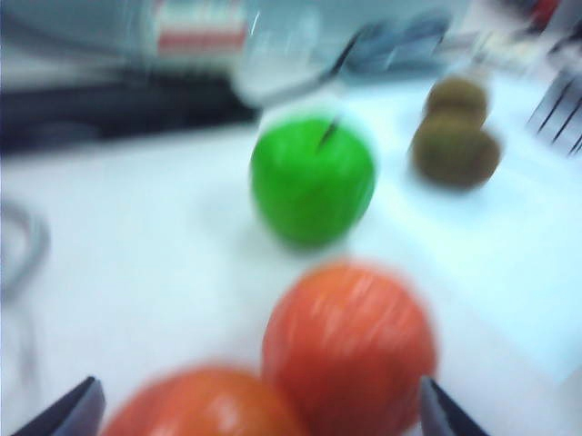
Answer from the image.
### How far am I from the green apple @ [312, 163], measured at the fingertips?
15.2 cm.

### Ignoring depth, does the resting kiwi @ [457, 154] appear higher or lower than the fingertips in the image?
Higher.

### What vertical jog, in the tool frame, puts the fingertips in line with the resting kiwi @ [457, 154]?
3.0 cm down.

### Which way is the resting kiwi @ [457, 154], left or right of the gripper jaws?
Right.

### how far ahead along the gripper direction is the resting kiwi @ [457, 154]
23.6 cm.

